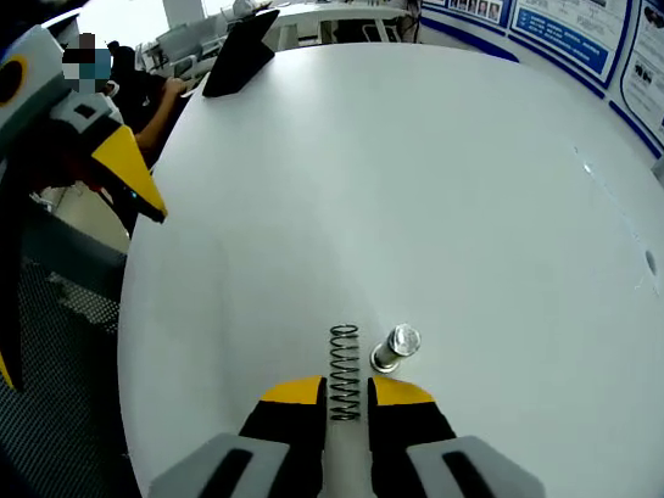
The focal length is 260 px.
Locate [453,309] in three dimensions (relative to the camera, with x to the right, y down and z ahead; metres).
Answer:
(0.072, 0.036, 0.138)

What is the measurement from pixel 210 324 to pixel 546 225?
0.889ft

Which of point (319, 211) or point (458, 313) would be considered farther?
point (319, 211)

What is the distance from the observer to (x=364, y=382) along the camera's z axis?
12.1 centimetres

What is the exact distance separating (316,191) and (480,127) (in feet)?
0.71

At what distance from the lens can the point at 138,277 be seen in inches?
6.55

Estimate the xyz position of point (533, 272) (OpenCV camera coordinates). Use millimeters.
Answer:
(146, 16, 145)

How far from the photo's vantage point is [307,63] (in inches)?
14.80

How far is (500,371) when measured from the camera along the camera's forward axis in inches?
4.50

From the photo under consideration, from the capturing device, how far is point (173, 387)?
0.399 feet

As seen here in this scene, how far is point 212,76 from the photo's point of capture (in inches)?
12.08

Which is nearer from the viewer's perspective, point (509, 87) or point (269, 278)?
point (269, 278)

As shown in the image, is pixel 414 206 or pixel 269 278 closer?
pixel 269 278

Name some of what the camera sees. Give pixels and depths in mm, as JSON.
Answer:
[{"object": "spring", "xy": [344, 364], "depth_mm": 127}, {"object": "bare pin", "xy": [395, 346], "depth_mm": 77}]

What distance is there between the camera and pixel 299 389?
0.300ft

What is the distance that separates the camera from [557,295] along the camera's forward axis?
0.437 ft

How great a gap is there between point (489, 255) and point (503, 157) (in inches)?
5.28

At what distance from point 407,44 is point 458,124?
420mm
